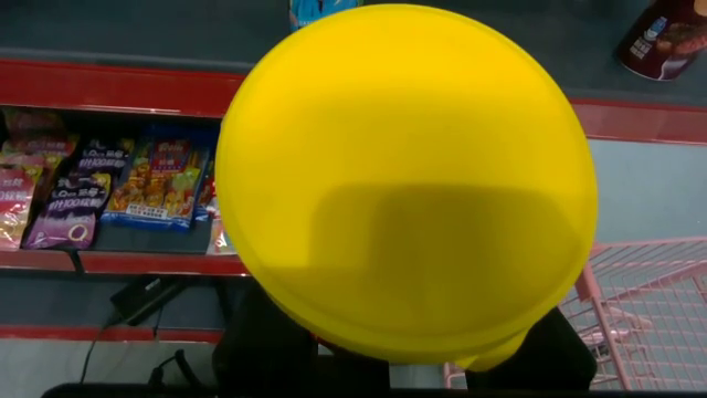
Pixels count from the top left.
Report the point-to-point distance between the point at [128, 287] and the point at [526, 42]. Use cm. Roughly 107.6 centimetres.
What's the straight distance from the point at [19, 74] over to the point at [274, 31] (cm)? About 22.9 centimetres apart.
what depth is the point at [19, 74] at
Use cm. 32.3 centimetres from the camera.
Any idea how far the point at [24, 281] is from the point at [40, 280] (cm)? ~3.9 centimetres
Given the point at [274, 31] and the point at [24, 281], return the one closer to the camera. Looks like the point at [274, 31].
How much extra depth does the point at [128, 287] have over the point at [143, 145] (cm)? It's 23.8 centimetres deeper.
